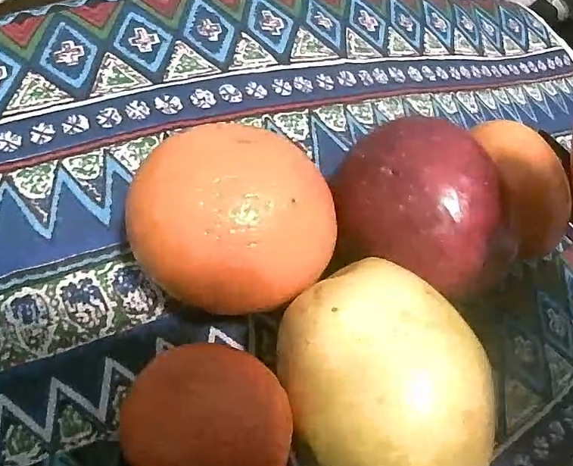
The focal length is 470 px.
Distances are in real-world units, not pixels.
range point (549, 57) to point (183, 428):
43 centimetres
point (250, 390)/point (537, 335) farther from lens:
point (537, 335)
distance between point (537, 335) and point (430, 34):
21 centimetres
depth at point (183, 428):
9 centimetres
point (350, 412) vs point (430, 34) closest:
point (350, 412)
point (283, 330) z-depth:
12 centimetres
depth reading for point (549, 57):
36 centimetres
